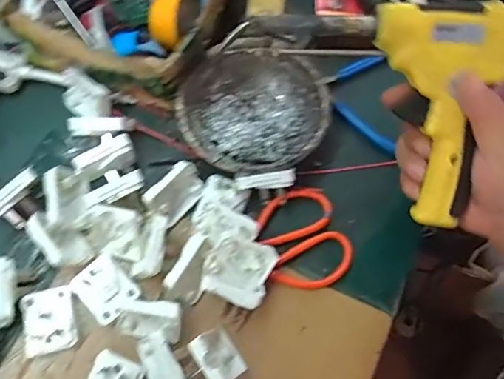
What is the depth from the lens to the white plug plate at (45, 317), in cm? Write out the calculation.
Opposite edges: (43, 290), (53, 352)
Actual span across the view ≈ 4.8 cm
Apparent span = √((53 − 43)² + (352 − 290)²) = 63 px
Focal length ≈ 470 px
Distance from the camera = focal length × actual span ÷ apparent span = 470 × 4.8 ÷ 63 = 35.8 cm
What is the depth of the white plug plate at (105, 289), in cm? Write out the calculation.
Opposite edges: (80, 272), (119, 315)
Actual span across the view ≈ 4.7 cm
Apparent span = √((119 − 80)² + (315 − 272)²) = 58 px
Distance from the camera = focal length × actual span ÷ apparent span = 470 × 4.7 ÷ 58 = 38.1 cm
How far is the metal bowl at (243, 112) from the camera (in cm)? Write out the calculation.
Opposite edges: (175, 112), (330, 112)
Actual span across the view ≈ 13.9 cm
Apparent span = 330 − 175 = 155 px
Distance from the camera = focal length × actual span ÷ apparent span = 470 × 13.9 ÷ 155 = 42.1 cm
